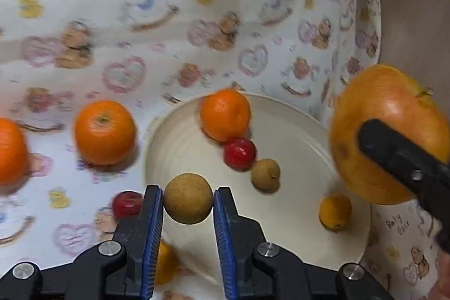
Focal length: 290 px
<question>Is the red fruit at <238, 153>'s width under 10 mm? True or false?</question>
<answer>false</answer>
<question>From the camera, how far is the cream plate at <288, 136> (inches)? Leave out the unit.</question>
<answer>10.5</answer>
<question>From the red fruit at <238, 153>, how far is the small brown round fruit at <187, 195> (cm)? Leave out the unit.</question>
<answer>12.0</answer>
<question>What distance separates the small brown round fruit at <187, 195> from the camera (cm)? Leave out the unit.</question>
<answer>11.5</answer>
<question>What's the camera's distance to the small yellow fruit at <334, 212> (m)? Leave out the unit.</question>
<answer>0.194</answer>
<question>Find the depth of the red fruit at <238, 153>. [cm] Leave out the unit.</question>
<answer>22.7</answer>
